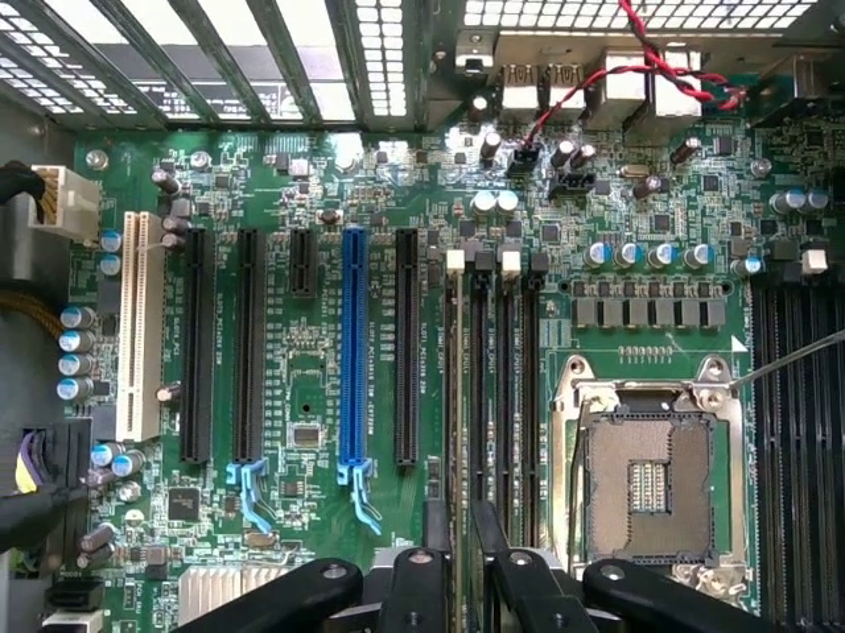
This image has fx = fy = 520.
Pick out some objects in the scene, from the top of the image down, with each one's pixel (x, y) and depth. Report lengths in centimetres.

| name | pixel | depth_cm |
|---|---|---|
| white power connector | [77, 216] | 19.4 |
| black RAM slot | [304, 243] | 20.2 |
| white PCI slot | [143, 280] | 19.3 |
| black PCIe slot | [505, 297] | 20.7 |
| green motherboard | [380, 327] | 20.8 |
| black PCIe slot | [197, 334] | 19.8 |
| black RAM slot | [478, 343] | 20.7 |
| black RAM slot | [407, 385] | 20.1 |
| black RAM slot | [800, 406] | 20.6 |
| black PCIe slot | [530, 425] | 20.5 |
| black PCIe slot | [247, 427] | 20.1 |
| blue PCIe slot | [354, 466] | 19.3 |
| silver heatsink | [201, 590] | 19.5 |

